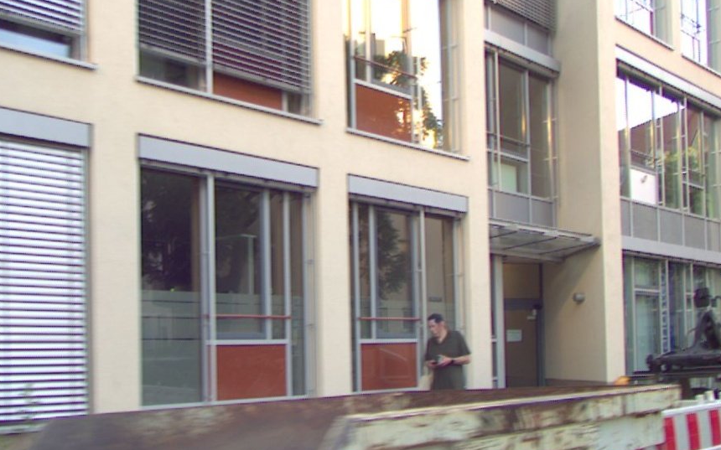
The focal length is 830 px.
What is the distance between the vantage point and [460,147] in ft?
41.0

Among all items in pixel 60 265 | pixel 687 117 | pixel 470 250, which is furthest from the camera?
pixel 687 117

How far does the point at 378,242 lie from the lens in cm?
1345

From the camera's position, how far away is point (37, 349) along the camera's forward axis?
6.85m

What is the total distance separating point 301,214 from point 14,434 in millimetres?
4487

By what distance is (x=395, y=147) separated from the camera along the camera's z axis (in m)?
11.0

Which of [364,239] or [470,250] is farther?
[470,250]

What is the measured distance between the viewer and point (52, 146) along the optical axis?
7.21 meters

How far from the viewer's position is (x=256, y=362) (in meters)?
9.07

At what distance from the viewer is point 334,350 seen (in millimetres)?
9776

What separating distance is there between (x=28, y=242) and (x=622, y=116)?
12.0 meters

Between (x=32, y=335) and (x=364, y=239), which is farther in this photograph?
(x=364, y=239)

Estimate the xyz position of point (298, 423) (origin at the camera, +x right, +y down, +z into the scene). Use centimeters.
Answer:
(-36, 114, 494)

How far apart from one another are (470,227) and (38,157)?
6.82 m

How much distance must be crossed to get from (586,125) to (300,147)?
8.14 metres

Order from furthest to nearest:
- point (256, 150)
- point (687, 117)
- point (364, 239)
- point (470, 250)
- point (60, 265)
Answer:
point (687, 117) > point (470, 250) > point (364, 239) > point (256, 150) > point (60, 265)

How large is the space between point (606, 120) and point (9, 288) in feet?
38.6

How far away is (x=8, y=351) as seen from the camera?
6.63m

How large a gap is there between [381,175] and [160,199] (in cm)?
347

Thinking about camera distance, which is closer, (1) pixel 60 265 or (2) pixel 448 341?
(1) pixel 60 265

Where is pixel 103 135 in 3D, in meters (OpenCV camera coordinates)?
(-2.38, -0.82, 7.61)

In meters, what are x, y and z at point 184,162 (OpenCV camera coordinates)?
(-1.77, -0.62, 8.36)

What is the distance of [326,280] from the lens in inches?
386
